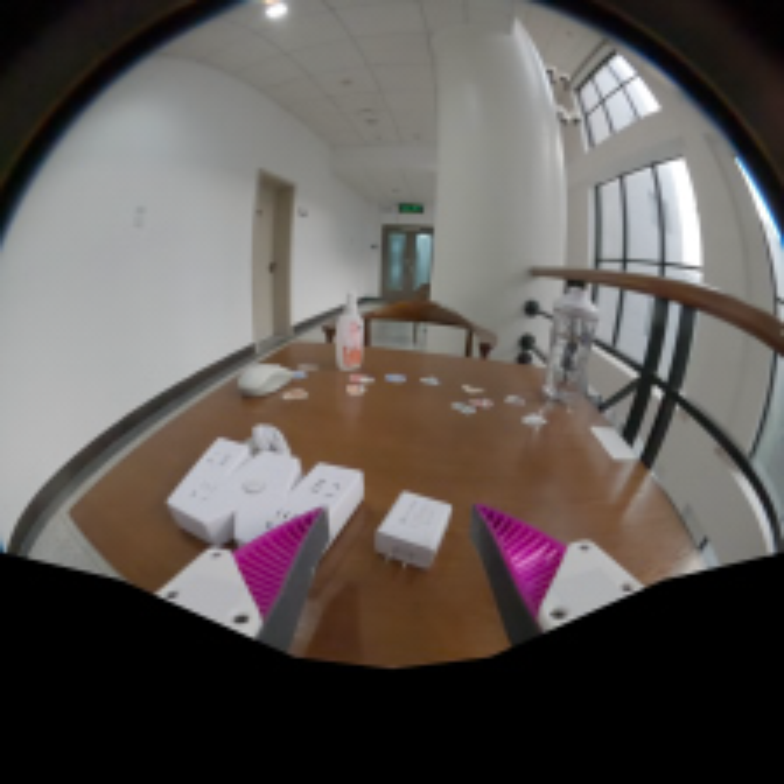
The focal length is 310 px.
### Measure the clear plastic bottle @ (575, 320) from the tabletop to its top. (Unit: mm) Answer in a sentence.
It stands 192 mm high.

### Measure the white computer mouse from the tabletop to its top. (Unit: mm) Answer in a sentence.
It's 36 mm tall.

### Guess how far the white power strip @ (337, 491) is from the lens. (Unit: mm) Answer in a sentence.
It's roughly 232 mm from the lens.

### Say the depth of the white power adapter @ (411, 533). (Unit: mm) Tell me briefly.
202 mm.

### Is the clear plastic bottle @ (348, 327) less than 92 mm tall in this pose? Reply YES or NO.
NO

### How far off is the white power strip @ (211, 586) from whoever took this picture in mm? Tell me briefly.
Depth: 68 mm.

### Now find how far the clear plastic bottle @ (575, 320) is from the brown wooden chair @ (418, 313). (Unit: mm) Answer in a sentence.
That's roughly 869 mm.

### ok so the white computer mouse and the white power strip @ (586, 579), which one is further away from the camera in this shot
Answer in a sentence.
My answer is the white computer mouse.

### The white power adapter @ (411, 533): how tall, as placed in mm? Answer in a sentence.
I'd say 28 mm.

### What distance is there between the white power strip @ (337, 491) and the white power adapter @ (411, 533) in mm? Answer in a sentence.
The distance is about 68 mm.

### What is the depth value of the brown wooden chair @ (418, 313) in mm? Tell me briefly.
Maybe 1253 mm.

